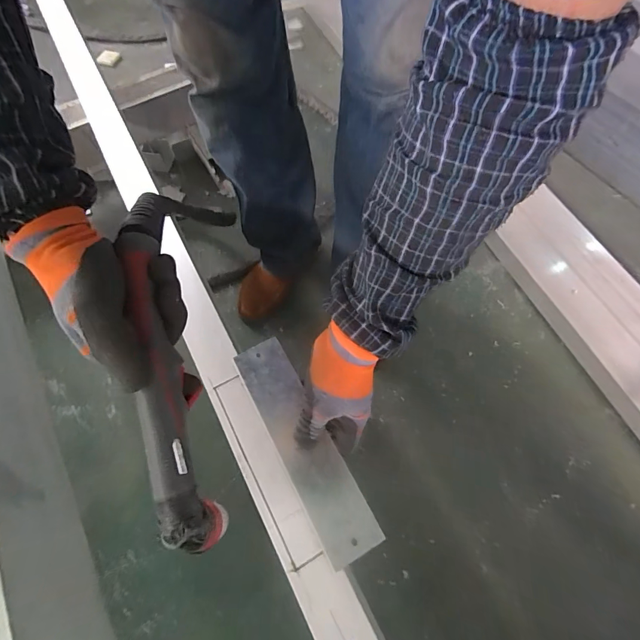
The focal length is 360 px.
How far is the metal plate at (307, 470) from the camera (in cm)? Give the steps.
Endpoints: (251, 348), (361, 556)
True size ≈ 25.8 cm
Apparent size = √((361 − 251)² + (556 − 348)²) = 235 px
Distance from the camera = focal length × true size / apparent size = 360 × 25.8 / 235 = 39.5 cm
